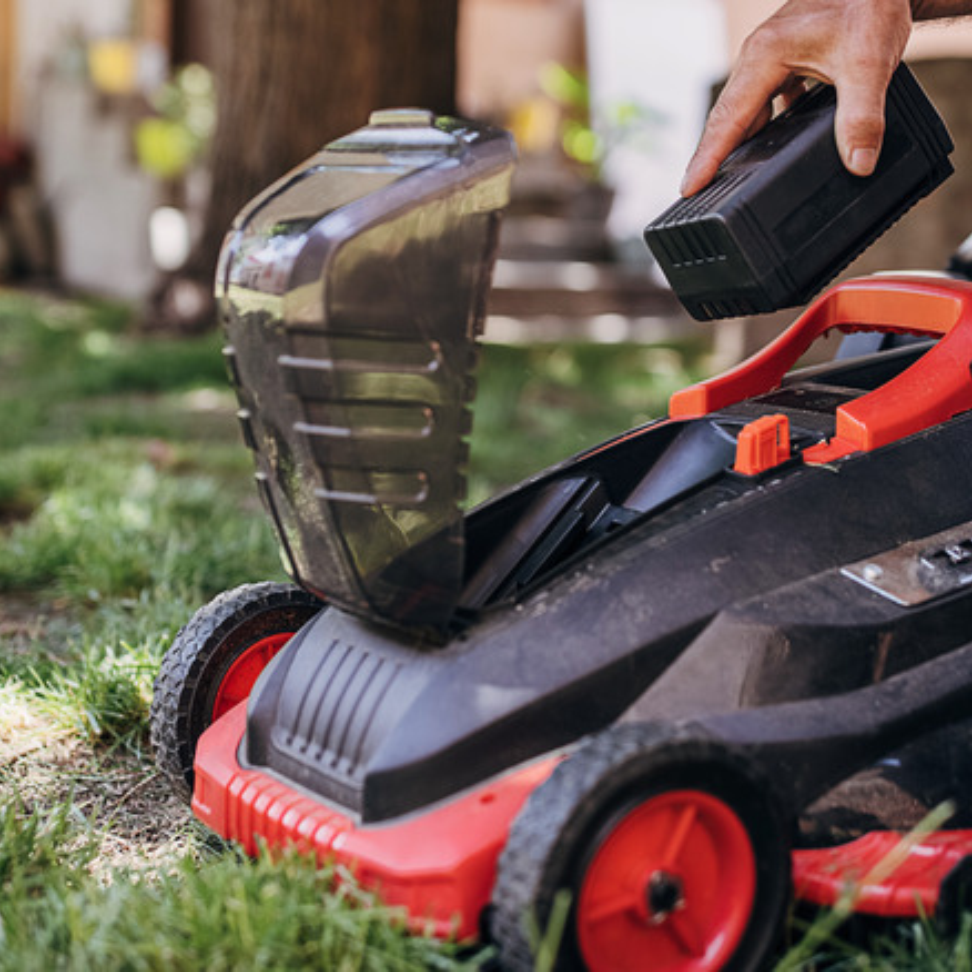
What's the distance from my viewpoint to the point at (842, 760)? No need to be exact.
The point at (842, 760) appears at a camera distance of 128 centimeters.

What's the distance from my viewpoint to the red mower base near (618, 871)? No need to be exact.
The red mower base near (618, 871) appears at a camera distance of 121 centimeters.

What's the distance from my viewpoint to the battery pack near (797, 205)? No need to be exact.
The battery pack near (797, 205) appears at a camera distance of 140 centimeters.

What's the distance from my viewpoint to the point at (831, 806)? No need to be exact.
The point at (831, 806) appears at a camera distance of 128 centimeters.

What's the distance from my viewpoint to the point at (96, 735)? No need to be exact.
The point at (96, 735) appears at a camera distance of 158 centimeters.

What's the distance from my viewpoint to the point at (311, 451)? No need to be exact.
The point at (311, 451) appears at a camera distance of 126 centimeters.

